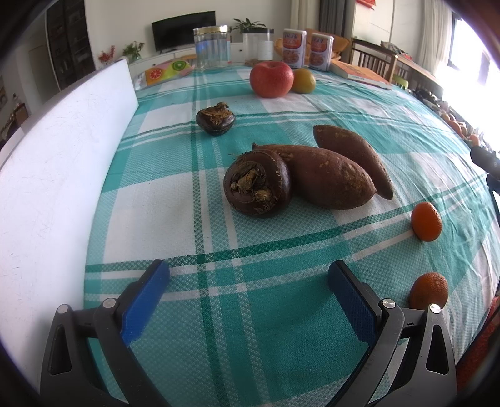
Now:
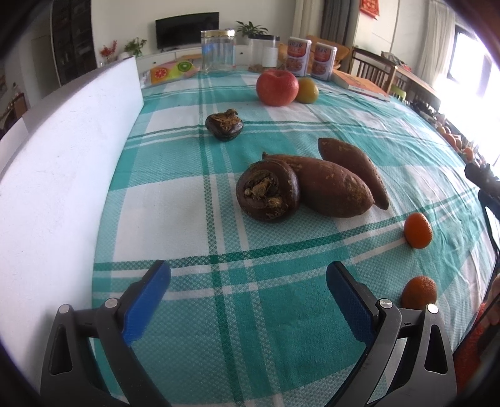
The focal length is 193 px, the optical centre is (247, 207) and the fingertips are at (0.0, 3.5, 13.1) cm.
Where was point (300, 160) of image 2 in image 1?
[291, 149]
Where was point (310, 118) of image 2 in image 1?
[307, 108]
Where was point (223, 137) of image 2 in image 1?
[214, 132]
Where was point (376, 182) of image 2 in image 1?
[377, 170]
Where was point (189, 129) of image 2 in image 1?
[181, 126]
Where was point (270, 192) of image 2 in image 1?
[256, 185]
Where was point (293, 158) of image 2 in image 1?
[284, 148]
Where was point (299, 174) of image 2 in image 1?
[290, 164]
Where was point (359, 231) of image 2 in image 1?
[361, 224]
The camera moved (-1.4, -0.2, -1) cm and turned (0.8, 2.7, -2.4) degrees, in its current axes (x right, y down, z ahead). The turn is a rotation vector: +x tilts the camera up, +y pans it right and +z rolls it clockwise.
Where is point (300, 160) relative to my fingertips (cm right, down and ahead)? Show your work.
In image 1: (291, 149)
Lens distortion: small
With the camera's turn undone = (291, 149) rotated by (-0.8, -2.7, 2.4) degrees = (284, 154)
Parallax in x = 284 - 300 = -16 px
Pixels from centre = 284 - 247 = 37 px
Depth = (focal length * move right - pixels from centre * move ahead) / parallax = (193 * (-1.4) - 37 * (-1)) / (-16) = (-270.2 - (-37)) / (-16) = -233.2 / (-16) = 14.6 cm
Right of the camera ≈ 4.2 cm
Down from the camera ≈ -3.7 cm
Offset = (right, down, depth) - fingertips = (4.2, -3.7, 14.6) - (0.0, 3.5, 13.1) = (4.2, -7.2, 1.5) cm
Between the fingers? no
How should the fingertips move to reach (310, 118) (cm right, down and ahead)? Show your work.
In image 1: (307, 108)
Lens distortion: too large to triangulate
Depth by eye ≈ 26.0 cm
Right of the camera ≈ 9.5 cm
Down from the camera ≈ -13.4 cm
Offset = (right, down, depth) - fingertips = (9.5, -13.4, 26.0) - (0.0, 3.5, 13.1) = (9.5, -16.9, 12.9) cm
Between the fingers? no
